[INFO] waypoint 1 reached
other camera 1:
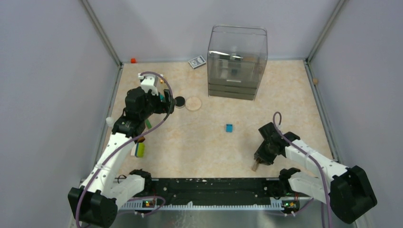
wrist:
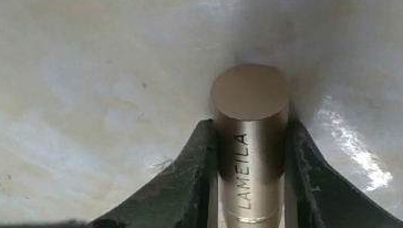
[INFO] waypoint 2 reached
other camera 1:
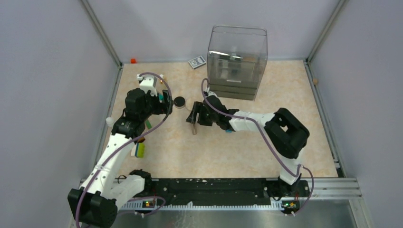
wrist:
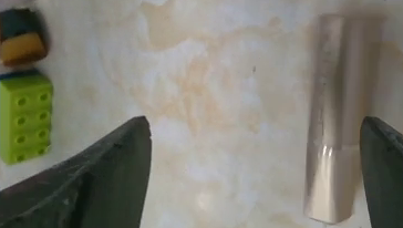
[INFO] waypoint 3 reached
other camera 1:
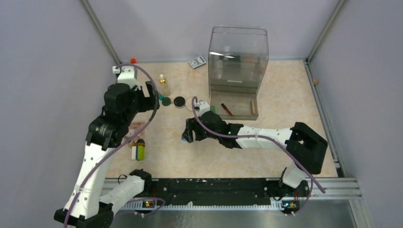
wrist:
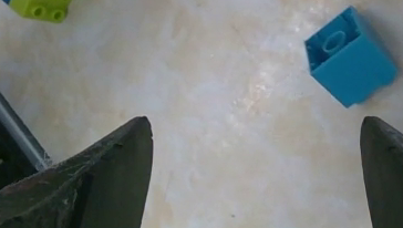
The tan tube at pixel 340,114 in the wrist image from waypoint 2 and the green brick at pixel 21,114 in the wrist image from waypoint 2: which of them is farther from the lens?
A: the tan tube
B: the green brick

B: the green brick

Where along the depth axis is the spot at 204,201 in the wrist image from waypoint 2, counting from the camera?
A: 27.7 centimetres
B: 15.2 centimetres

A: 27.7 centimetres

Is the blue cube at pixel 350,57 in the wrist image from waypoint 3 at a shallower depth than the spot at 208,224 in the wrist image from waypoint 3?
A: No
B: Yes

B: Yes

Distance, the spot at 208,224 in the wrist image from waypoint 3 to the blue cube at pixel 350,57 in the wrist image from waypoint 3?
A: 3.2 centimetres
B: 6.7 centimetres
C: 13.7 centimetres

C: 13.7 centimetres

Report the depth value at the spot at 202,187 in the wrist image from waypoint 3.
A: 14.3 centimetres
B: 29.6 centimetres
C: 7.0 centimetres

B: 29.6 centimetres

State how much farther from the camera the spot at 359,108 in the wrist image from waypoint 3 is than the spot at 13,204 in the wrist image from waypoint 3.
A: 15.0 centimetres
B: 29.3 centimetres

A: 15.0 centimetres

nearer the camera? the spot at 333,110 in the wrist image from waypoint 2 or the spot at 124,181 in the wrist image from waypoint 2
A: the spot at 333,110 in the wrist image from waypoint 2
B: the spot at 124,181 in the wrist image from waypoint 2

B: the spot at 124,181 in the wrist image from waypoint 2

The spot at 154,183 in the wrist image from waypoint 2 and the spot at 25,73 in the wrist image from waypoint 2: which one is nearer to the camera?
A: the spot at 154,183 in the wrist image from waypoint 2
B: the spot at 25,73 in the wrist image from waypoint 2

A: the spot at 154,183 in the wrist image from waypoint 2

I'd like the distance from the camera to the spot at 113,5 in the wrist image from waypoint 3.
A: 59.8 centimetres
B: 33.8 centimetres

B: 33.8 centimetres

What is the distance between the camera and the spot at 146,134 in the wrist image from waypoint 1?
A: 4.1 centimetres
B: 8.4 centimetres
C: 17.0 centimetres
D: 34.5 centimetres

C: 17.0 centimetres

